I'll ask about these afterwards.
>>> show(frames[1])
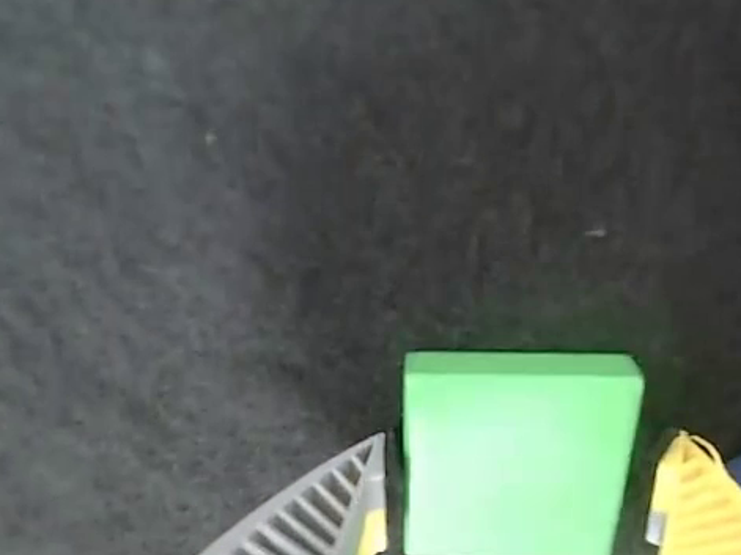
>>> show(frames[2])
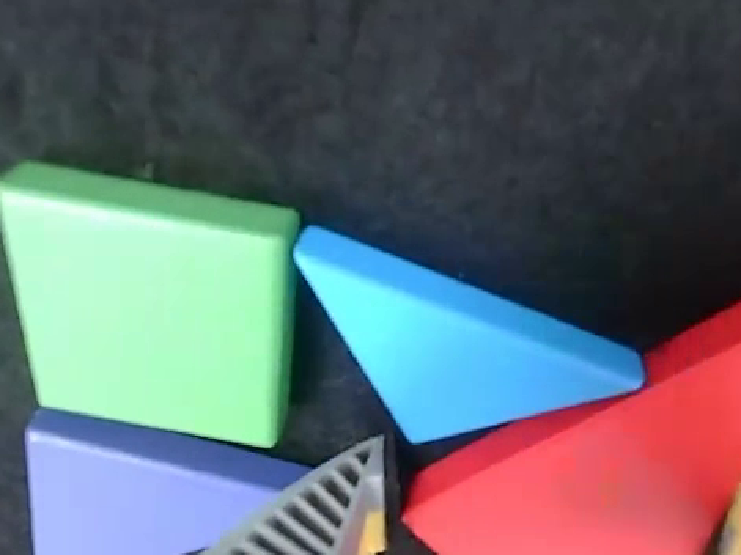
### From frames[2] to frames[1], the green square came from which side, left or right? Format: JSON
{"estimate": "left"}

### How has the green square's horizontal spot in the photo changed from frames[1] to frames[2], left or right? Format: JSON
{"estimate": "left"}

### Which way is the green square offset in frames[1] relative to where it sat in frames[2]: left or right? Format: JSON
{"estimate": "right"}

